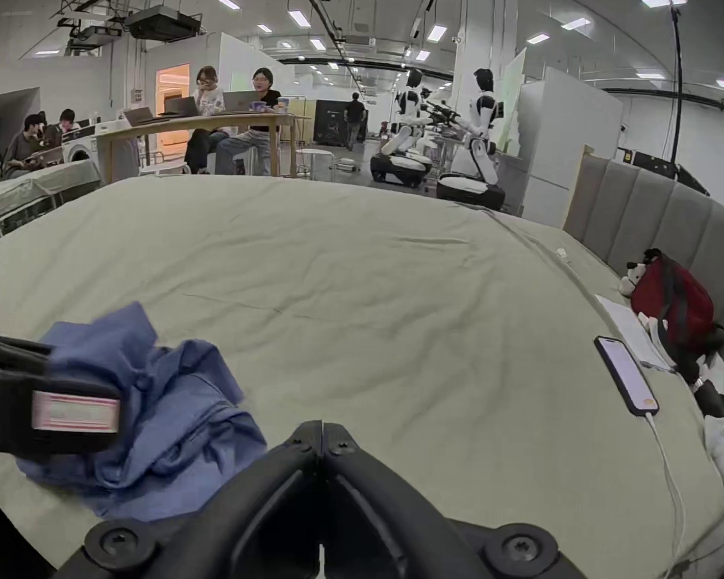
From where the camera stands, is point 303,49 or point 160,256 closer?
point 160,256

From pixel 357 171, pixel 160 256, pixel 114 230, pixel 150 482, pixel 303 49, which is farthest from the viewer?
pixel 303 49

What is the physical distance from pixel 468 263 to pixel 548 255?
33.0 centimetres

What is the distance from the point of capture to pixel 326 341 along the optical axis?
12.24 inches

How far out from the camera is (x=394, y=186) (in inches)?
135.74

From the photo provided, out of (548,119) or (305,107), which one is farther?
(305,107)

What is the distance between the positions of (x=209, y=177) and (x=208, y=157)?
5.833 feet

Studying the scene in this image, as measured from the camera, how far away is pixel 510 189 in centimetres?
304.6

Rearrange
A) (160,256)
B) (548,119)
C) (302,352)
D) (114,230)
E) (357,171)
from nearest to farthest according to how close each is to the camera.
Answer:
1. (302,352)
2. (160,256)
3. (114,230)
4. (548,119)
5. (357,171)

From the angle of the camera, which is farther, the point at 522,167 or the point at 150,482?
the point at 522,167

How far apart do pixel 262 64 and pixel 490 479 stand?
926.5 centimetres

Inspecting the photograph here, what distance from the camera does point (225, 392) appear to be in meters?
0.203

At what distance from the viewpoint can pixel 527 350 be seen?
0.349m

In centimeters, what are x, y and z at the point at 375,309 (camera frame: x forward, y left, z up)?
(37.6, -1.8, -2.6)

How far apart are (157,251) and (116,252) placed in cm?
9.5

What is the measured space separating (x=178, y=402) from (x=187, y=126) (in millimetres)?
2101

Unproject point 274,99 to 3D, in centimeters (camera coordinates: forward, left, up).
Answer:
(196.5, 67.0, 155.9)

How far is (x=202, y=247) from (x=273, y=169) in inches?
61.89

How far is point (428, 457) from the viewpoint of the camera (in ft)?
0.691

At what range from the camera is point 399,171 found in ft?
11.266

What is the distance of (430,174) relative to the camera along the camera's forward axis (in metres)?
3.776

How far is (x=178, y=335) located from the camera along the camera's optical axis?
10.81 inches

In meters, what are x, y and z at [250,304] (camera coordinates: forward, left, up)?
(0.344, 0.139, -0.018)
